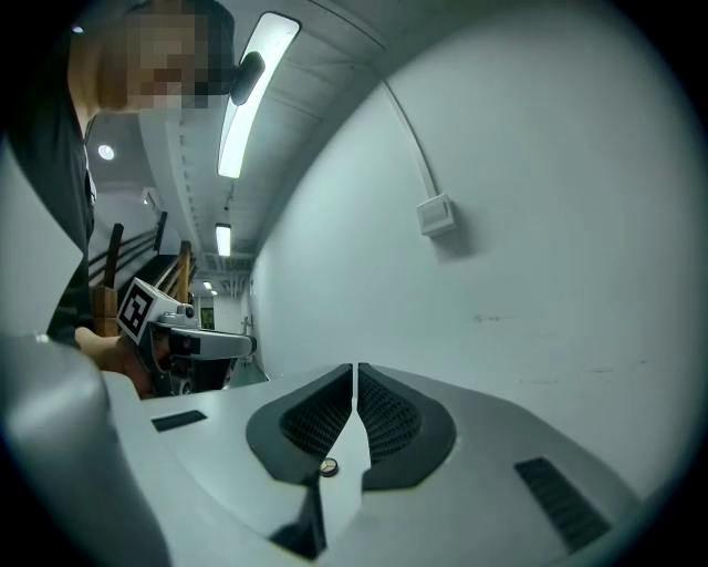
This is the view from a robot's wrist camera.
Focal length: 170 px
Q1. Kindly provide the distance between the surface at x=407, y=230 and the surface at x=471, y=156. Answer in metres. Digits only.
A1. 0.276

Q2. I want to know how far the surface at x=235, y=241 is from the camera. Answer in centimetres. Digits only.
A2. 281.5

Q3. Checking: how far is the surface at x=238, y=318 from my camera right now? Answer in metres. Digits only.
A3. 3.865

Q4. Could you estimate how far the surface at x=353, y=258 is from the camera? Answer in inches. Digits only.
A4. 27.0

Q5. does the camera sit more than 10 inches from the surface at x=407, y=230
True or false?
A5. true

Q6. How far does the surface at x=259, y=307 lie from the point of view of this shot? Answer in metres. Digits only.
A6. 2.520

